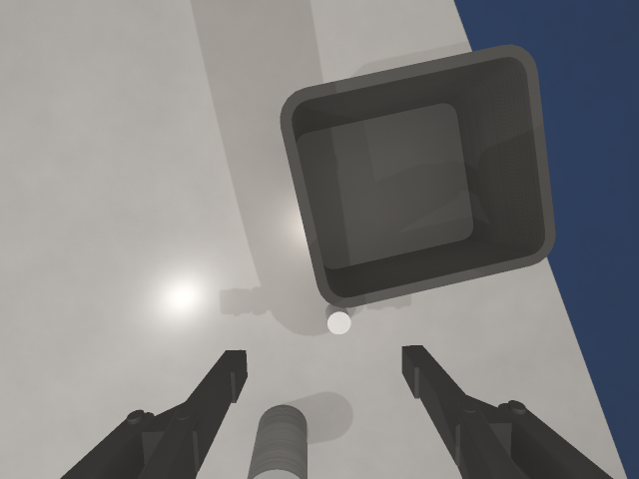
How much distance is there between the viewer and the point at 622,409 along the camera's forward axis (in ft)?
4.264

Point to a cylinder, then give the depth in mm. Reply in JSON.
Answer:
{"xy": [281, 445], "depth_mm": 202}

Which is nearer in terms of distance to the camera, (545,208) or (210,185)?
(545,208)

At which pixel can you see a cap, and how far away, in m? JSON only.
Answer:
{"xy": [337, 319], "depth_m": 0.213}

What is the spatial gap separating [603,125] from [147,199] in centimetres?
159.7

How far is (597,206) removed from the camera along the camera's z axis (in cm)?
117.4

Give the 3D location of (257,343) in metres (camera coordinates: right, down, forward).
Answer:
(-0.051, 0.084, 0.235)

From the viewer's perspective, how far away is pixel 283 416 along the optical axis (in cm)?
22.9

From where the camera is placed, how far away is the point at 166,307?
227 millimetres

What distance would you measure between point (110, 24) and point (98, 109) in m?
0.058

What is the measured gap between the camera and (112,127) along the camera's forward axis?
0.685ft

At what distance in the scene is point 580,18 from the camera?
1079 millimetres

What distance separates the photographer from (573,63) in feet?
3.604

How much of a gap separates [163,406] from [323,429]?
135 millimetres

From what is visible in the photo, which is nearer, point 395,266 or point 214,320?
point 395,266

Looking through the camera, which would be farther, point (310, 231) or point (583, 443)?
point (583, 443)

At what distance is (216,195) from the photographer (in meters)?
0.219

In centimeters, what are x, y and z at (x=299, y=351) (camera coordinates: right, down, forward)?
(-1.7, 9.2, 23.7)

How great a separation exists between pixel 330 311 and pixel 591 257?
1489 mm

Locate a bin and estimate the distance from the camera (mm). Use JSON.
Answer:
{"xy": [421, 175], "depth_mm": 221}
